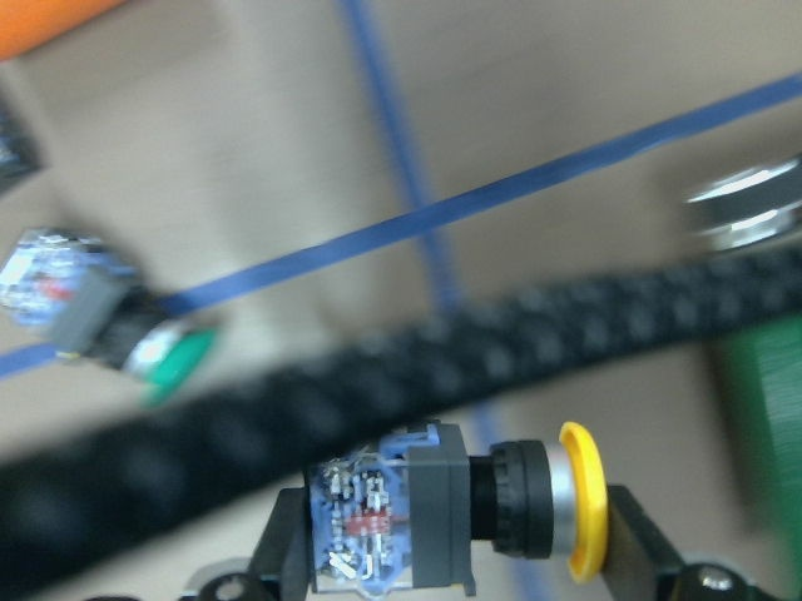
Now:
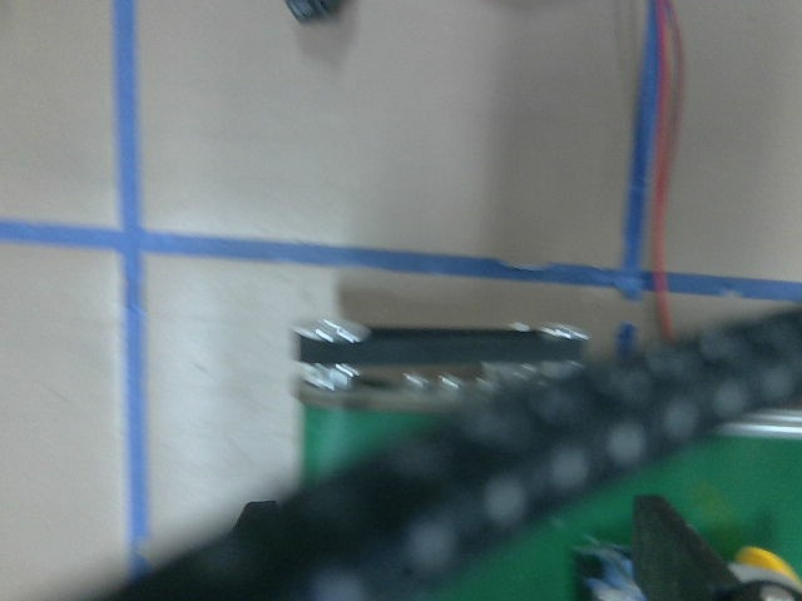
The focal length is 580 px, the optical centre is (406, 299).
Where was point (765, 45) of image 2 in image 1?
out of view
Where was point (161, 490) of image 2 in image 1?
hidden
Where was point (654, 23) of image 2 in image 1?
out of view
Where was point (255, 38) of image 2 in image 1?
out of view
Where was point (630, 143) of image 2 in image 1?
out of view
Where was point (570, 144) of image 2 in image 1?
out of view
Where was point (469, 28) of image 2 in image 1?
out of view
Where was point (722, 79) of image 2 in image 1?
out of view
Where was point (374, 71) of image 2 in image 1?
out of view
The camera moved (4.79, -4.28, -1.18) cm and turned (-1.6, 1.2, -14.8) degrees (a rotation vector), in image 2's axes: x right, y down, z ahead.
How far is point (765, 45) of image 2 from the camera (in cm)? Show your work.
Match in image 1: out of view, so can't triangulate
Depth ≈ 27.0 cm
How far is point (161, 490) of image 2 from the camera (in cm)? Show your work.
Match in image 1: hidden, so can't triangulate
Depth ≈ 29.5 cm
